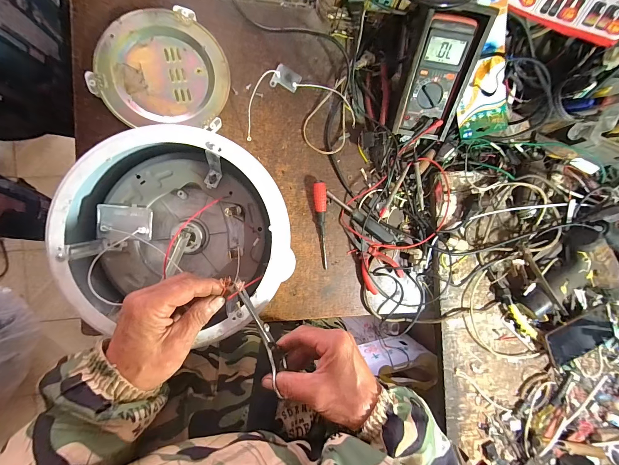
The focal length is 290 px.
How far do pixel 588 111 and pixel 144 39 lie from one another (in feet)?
2.560

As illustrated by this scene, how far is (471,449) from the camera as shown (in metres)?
0.574

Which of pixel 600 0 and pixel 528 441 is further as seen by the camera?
pixel 528 441

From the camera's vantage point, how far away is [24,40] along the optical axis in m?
0.390

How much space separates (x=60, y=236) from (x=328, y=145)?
42.1cm

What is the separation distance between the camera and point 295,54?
20.99 inches

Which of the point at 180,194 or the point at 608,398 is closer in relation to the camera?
the point at 180,194

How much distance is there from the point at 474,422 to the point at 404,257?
360mm

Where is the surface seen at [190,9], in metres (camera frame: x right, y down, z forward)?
(-0.200, -0.374, 0.478)

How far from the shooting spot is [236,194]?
0.380 m

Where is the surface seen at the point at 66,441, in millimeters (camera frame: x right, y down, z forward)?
(-187, 160, 219)

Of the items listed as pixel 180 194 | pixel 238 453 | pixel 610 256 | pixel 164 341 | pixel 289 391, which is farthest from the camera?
pixel 610 256

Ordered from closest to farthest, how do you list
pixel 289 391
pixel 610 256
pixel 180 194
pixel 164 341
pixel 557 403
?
pixel 164 341, pixel 289 391, pixel 180 194, pixel 610 256, pixel 557 403

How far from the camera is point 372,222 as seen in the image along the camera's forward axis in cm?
54.9

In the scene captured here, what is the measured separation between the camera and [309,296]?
0.548m

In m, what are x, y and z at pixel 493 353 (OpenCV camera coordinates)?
(0.378, 0.248, 0.586)

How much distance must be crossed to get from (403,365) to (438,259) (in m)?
0.678

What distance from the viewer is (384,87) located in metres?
0.522

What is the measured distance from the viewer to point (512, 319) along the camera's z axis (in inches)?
22.48

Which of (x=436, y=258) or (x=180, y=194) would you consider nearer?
(x=180, y=194)

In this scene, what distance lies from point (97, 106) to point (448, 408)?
0.836m

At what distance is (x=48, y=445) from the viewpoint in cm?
21.8

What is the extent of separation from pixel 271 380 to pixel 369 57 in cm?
56.5
